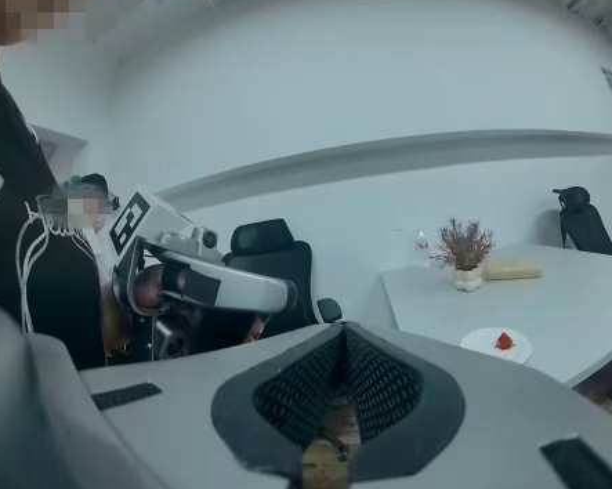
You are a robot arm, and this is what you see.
### Please tell me the depth of point (464, 300) as seen from the camera.
55.3 cm.

### which of point (189, 339) and point (433, 210) does the camera see from farther away
Point (433, 210).

### What's the as-the-crow-flies distance from point (292, 232) to point (319, 189)?
29.5 cm.

